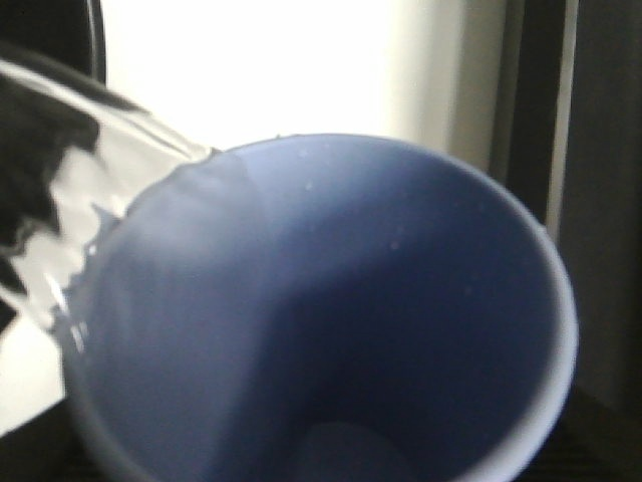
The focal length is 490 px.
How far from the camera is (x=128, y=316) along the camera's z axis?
0.09 m

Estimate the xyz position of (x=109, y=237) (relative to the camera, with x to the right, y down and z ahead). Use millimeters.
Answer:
(-39, 1, 89)

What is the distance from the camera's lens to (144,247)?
96 mm

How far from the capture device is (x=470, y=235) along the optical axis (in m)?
0.10

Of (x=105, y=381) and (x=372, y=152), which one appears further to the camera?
(x=372, y=152)

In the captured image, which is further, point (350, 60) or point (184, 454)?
point (350, 60)

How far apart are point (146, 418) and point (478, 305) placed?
0.221 ft

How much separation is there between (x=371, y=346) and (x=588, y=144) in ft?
0.72

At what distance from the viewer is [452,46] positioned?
34.1cm

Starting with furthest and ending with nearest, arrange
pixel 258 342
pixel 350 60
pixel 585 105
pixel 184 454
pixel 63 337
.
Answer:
pixel 350 60 → pixel 585 105 → pixel 258 342 → pixel 184 454 → pixel 63 337

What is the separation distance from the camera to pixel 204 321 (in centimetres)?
11.2

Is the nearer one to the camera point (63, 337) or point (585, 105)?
point (63, 337)

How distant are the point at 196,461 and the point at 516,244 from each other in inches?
3.03

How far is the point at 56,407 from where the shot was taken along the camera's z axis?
7.8cm

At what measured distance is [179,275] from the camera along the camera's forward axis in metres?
0.10

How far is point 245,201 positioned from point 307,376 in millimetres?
60

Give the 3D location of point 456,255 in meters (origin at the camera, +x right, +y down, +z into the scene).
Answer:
(0.028, 0.005, 0.106)

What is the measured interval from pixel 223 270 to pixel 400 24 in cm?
28.9

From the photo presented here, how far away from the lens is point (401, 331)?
0.13 m

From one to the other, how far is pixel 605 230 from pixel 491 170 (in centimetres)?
7.2

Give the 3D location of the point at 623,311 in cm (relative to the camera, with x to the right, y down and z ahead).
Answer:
(16.5, 4.5, 27.4)

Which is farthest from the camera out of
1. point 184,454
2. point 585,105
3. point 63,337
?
point 585,105

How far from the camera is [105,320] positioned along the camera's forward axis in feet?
0.27
